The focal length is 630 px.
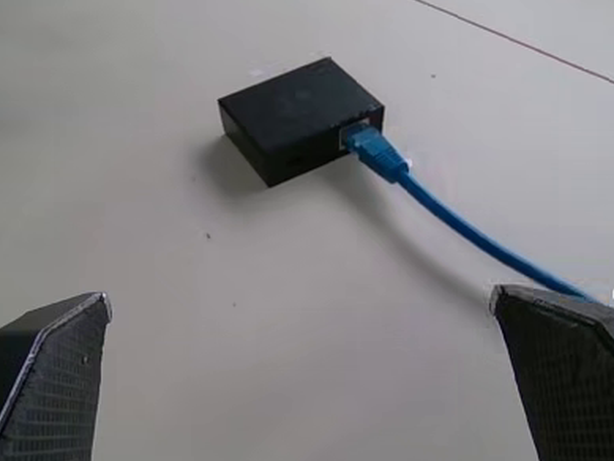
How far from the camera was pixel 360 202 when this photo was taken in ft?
0.748

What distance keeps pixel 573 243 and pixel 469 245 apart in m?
0.032

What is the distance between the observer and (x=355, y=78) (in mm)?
283

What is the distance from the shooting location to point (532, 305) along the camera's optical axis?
0.093 metres

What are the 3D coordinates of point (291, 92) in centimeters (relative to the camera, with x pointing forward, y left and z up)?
(25.7, 0.7, 5.6)

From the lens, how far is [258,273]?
209 millimetres

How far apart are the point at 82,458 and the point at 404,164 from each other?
0.562 feet

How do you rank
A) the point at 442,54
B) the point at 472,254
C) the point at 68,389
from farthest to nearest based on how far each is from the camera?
1. the point at 442,54
2. the point at 472,254
3. the point at 68,389

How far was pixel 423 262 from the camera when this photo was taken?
0.205 meters

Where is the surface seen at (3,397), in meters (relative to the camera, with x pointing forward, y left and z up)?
(0.062, 0.032, -0.018)

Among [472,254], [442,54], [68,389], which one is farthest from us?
[442,54]

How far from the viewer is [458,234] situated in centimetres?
21.4

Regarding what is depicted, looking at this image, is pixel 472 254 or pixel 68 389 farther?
pixel 472 254

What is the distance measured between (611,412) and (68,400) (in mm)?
65

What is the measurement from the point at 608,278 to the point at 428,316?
0.057 meters

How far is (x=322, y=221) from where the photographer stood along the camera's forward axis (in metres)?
0.222

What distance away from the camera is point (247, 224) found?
22.5cm

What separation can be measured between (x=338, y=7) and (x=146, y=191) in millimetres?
151

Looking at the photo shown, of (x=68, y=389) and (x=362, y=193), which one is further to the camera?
(x=362, y=193)

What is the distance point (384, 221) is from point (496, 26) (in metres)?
0.138

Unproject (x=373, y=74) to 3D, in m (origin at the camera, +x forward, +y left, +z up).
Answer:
(0.283, -0.028, 0.068)

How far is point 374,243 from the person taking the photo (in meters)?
0.213
